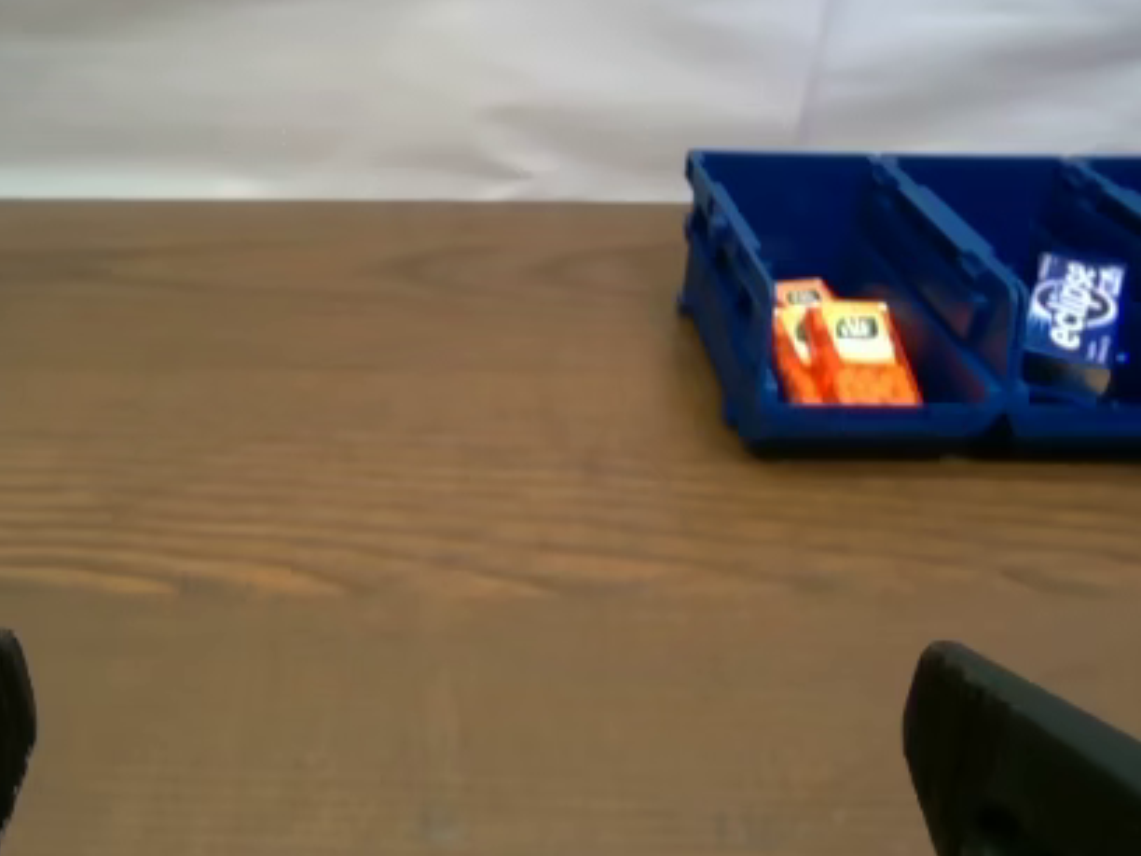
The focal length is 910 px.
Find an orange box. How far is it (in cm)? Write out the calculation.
Pixel: (865, 376)
Opposite edges: (812, 353), (904, 353)
Span in the image = 904 − 812 = 92 px
Real span ≈ 3.7 cm
Distance = focal length × real span ÷ span in the image = 910 × 3.7 ÷ 92 = 36.6 cm
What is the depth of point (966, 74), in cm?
54.8
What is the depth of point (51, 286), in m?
0.513
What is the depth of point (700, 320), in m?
0.451
